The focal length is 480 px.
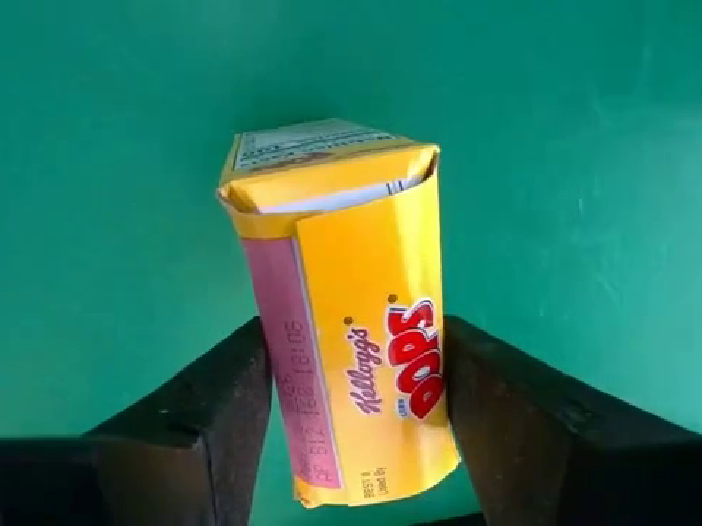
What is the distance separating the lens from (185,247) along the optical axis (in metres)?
0.221

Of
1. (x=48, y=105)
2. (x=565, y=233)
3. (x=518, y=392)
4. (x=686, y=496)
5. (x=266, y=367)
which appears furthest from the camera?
(x=565, y=233)

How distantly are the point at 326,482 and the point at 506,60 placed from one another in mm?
189

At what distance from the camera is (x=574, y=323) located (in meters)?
0.256

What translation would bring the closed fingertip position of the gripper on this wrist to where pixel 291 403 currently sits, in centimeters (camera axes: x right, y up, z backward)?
(-1.6, -1.2, 1.1)

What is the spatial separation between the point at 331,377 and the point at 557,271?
0.188 meters

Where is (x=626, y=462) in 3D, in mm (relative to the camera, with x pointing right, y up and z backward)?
(30, -22, -53)

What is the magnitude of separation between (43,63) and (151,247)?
8.9 cm

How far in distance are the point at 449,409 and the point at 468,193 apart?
0.147m

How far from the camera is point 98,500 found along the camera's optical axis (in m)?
0.035

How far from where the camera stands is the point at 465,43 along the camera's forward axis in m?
0.207

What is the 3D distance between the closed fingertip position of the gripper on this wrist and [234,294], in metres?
0.137

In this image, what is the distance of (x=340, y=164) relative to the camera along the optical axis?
83mm

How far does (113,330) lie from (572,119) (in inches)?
9.55

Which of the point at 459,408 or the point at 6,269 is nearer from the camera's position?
the point at 459,408

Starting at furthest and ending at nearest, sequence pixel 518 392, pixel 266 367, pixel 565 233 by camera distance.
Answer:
pixel 565 233 > pixel 266 367 > pixel 518 392

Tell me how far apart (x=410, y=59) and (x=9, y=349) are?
0.784 feet

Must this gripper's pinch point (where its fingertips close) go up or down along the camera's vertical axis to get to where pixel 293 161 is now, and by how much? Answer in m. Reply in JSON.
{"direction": "up", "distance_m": 0.038}

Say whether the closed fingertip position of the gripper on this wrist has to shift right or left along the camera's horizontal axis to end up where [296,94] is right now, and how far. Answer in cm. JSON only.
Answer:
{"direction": "left", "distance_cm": 2.7}

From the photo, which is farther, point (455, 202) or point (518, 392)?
point (455, 202)

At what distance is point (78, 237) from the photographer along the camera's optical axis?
0.214 m

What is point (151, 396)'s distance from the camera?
0.066m

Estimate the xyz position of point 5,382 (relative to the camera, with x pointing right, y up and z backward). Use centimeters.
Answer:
(-17.9, -6.2, -23.3)

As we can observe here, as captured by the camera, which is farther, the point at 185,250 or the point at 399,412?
the point at 185,250

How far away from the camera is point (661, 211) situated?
0.242 meters

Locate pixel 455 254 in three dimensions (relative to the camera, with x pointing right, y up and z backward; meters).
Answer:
(0.051, 0.004, -0.237)

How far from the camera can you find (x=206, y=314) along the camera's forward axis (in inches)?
9.18
